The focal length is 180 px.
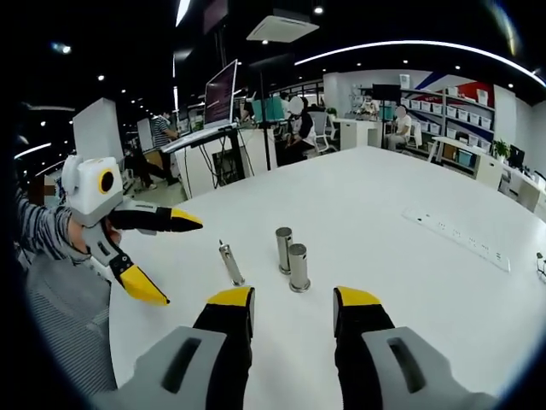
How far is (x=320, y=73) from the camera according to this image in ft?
15.816

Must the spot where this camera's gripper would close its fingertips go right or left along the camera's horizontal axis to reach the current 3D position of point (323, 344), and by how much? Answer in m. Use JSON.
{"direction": "right", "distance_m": 0.036}

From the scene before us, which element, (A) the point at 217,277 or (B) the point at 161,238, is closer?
(A) the point at 217,277

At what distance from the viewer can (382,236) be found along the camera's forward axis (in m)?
0.277

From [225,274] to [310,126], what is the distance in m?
2.308

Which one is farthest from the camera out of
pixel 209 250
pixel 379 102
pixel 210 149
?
pixel 379 102

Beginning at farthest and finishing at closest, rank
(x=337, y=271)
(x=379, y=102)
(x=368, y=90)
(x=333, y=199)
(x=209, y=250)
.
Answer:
1. (x=368, y=90)
2. (x=379, y=102)
3. (x=333, y=199)
4. (x=209, y=250)
5. (x=337, y=271)

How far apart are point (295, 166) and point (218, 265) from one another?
1.557 ft

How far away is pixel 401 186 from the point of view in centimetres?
44.0

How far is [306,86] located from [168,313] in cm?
666.4

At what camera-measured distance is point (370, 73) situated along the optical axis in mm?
3843

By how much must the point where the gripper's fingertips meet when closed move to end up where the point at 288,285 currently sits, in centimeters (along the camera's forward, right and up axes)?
(9.2, 0.1, -3.7)

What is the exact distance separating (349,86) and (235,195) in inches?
234.62

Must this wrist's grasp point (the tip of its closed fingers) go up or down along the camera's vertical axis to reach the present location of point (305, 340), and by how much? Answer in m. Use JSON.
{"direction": "down", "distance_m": 0.074}

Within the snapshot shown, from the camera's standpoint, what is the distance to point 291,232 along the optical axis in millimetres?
209

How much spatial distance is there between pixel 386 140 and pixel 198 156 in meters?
3.678

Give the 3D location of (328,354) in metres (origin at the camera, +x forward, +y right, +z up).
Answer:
(0.131, 0.044, -0.144)

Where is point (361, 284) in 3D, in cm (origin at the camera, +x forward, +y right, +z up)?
(20.3, 9.8, -9.8)

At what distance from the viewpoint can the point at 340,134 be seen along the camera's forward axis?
3127mm

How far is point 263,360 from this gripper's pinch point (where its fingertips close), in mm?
93

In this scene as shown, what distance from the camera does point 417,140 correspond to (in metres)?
2.876

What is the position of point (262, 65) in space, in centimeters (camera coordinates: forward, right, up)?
(138.2, -22.4, 143.3)

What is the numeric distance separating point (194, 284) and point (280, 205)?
246mm

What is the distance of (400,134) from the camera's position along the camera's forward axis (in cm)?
309.4

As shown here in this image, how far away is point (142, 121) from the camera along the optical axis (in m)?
3.402

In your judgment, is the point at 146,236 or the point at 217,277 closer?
the point at 217,277

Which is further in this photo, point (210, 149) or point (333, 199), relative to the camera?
point (210, 149)
